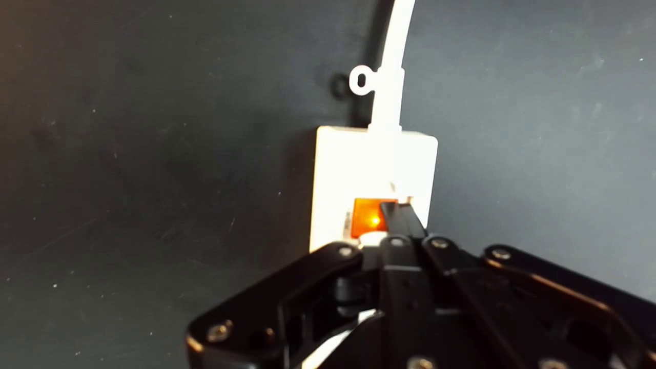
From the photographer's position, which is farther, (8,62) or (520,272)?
(8,62)

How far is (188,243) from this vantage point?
0.20m

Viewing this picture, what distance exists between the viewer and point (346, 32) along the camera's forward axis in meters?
0.19

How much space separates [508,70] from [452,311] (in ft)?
0.52

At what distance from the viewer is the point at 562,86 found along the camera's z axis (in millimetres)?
216

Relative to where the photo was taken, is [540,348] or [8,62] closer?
[540,348]

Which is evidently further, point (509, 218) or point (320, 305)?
point (509, 218)

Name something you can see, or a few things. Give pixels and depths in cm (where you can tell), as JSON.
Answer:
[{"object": "strip", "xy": [343, 164], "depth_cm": 17.3}, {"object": "square orange switch", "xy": [366, 218], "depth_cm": 17.0}, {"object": "white cable", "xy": [397, 35]}]

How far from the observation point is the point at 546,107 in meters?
0.22

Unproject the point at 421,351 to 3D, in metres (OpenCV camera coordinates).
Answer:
(0.017, 0.032, 0.072)

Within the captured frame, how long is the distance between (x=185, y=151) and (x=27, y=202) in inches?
2.97

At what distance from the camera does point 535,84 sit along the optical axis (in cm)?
21.2

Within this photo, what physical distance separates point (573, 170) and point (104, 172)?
262 mm

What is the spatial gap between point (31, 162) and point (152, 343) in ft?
0.36

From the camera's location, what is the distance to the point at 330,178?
0.572 feet

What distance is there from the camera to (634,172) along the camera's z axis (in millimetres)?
239

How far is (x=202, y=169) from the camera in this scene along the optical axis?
18.8 cm

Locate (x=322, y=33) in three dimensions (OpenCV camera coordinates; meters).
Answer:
(-0.004, -0.075, 0.184)
